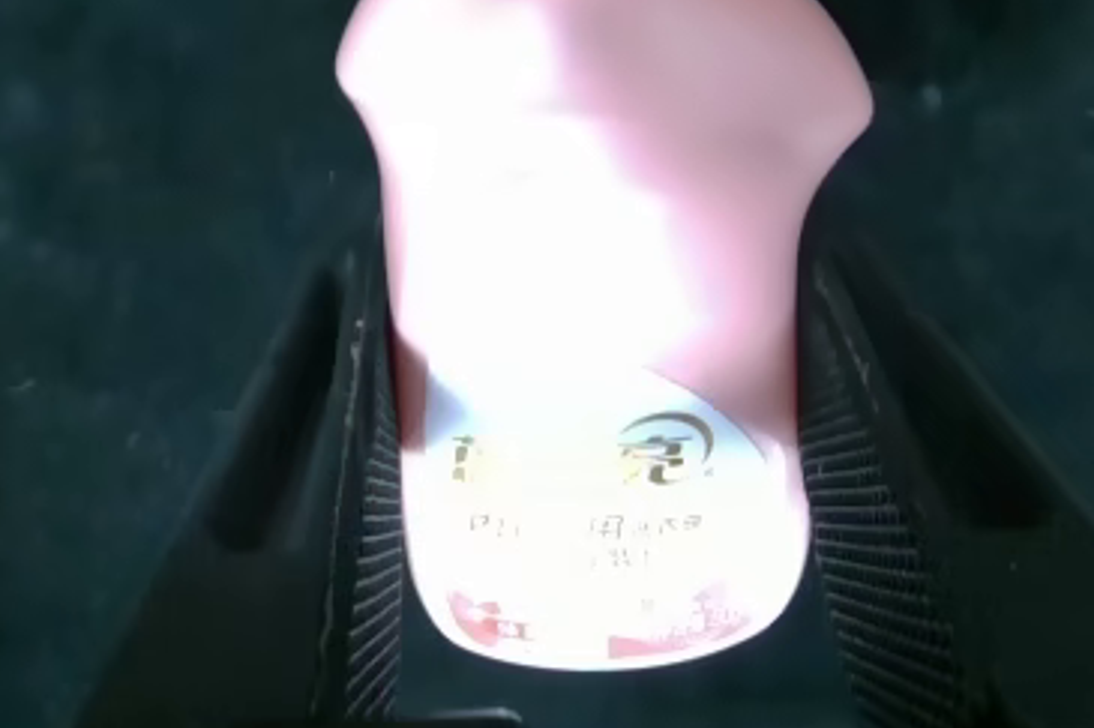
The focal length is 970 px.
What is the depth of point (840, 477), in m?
0.093
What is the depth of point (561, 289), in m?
0.090
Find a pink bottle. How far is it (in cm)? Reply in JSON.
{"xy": [603, 85], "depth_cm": 8.1}
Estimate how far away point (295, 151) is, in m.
0.136
